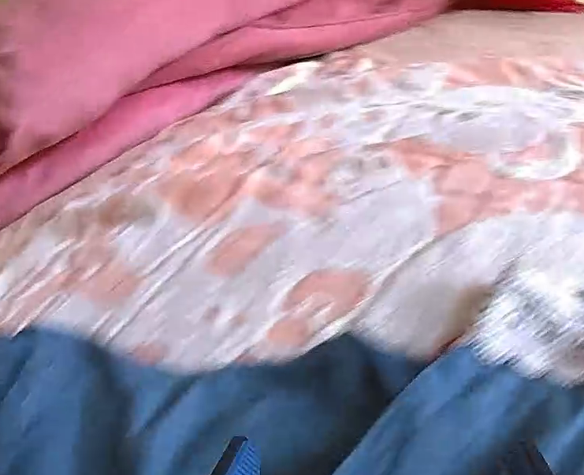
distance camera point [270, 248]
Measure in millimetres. 348 millimetres
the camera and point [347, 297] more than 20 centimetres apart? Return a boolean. True
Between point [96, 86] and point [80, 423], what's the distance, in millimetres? 428 millimetres
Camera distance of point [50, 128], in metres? 0.524 metres
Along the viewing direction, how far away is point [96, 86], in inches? 21.2 inches
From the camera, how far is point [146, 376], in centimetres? 25.1 centimetres
